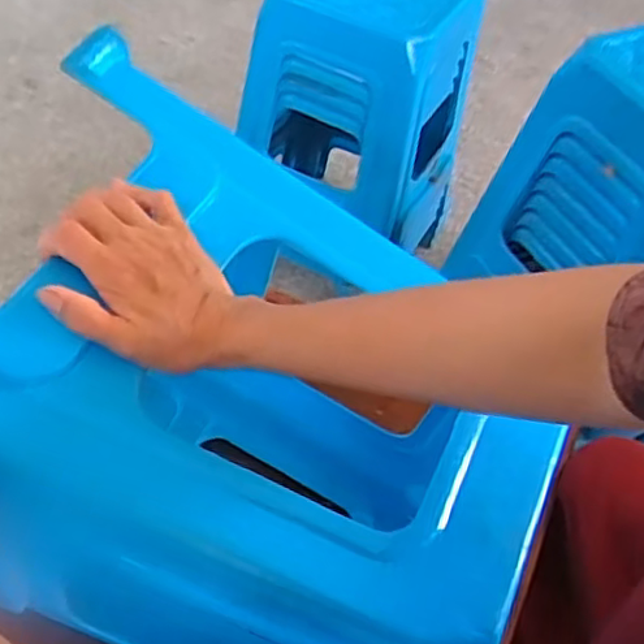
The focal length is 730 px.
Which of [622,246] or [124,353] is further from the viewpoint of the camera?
[622,246]

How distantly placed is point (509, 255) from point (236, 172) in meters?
0.677

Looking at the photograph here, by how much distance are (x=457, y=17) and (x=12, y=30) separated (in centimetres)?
147.4

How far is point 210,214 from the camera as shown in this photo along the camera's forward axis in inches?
21.00

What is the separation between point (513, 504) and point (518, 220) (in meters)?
0.716

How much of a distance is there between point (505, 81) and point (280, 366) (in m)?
1.924

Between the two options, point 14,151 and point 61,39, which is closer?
point 14,151

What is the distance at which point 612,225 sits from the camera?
3.245 ft

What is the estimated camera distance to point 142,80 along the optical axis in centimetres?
58.1

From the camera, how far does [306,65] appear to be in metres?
1.224

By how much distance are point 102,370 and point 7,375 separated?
2.18 inches

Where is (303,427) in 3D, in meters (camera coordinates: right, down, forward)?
(-0.021, 0.116, 0.798)

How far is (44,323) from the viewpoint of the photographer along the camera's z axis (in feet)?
1.403

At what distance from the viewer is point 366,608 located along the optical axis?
408 mm

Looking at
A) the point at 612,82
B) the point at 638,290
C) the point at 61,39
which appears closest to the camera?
the point at 638,290

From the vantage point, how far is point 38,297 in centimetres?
43.1

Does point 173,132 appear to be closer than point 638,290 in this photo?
No

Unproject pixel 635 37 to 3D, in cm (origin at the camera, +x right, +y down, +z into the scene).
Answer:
(37.9, -34.2, 100.4)

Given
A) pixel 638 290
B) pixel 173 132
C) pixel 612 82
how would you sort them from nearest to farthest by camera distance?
pixel 638 290, pixel 173 132, pixel 612 82

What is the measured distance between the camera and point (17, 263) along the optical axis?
1509 mm

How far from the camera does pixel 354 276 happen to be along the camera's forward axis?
0.567 metres

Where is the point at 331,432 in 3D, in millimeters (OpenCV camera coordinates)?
(9, 121, 790)

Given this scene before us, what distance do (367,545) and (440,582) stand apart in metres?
0.048
